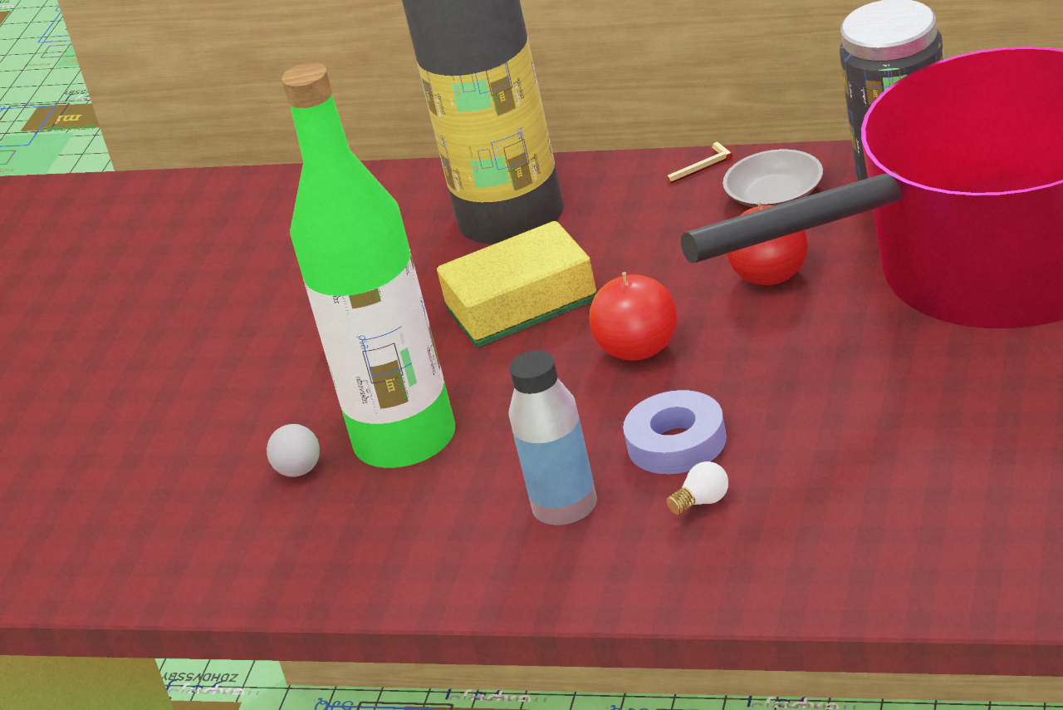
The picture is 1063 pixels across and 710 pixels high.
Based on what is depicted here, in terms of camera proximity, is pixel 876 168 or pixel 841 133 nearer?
pixel 876 168

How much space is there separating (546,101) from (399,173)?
33.4cm

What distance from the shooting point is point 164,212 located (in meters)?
2.128

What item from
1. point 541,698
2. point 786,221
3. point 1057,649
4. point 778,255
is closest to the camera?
point 1057,649

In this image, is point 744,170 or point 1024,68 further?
point 744,170

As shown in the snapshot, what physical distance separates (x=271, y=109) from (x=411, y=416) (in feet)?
2.634

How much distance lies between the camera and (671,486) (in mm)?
1697

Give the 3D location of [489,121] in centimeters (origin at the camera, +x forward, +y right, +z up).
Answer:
(192.1, -3.2, 17.9)

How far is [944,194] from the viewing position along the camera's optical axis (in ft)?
5.629

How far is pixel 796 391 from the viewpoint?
5.761 ft

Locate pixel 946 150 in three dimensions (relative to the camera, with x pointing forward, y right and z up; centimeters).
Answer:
(189.7, 31.5, 15.5)

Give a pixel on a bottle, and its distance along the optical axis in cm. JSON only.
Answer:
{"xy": [363, 289], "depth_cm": 168.6}

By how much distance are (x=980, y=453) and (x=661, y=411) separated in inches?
8.78

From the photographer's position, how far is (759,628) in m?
1.565

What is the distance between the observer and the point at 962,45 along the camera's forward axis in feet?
7.424

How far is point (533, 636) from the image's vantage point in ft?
5.259

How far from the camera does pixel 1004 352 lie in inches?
68.77

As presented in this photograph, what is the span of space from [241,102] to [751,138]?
1.679 feet
